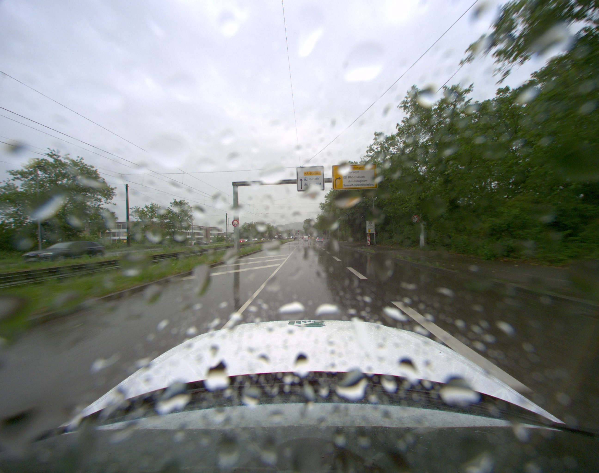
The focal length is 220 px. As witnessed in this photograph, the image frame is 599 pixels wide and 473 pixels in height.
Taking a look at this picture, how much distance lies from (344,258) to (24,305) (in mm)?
16673

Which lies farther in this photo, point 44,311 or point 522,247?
point 522,247

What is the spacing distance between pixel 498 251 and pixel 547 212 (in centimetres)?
289

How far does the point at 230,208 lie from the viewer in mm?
18715

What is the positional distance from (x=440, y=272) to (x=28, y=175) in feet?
145

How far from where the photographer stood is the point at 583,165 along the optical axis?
13.9m

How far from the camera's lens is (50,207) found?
90.2 feet

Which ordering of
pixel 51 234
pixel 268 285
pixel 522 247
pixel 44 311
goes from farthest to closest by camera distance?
pixel 51 234
pixel 522 247
pixel 268 285
pixel 44 311

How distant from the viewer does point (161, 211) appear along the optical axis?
50316 mm

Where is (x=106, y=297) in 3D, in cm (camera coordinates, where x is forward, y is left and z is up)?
(543, 476, -150)

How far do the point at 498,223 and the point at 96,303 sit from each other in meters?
16.3

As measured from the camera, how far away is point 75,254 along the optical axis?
16.6 metres

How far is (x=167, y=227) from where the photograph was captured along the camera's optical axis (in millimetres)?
52462

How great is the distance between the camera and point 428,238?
18399 millimetres

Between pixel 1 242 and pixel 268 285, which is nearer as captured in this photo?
pixel 268 285

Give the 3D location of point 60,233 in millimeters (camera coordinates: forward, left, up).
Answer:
(29094, 31587, 177)

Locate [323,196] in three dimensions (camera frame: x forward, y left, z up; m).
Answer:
(18.61, -1.64, 3.15)

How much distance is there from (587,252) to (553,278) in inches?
137

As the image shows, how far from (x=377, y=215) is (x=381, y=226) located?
13.9ft

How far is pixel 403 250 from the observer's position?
1952 cm

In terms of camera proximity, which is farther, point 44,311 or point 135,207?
point 135,207

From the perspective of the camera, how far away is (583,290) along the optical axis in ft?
17.4

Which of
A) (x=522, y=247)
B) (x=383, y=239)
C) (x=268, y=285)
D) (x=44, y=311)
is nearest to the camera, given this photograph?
(x=44, y=311)
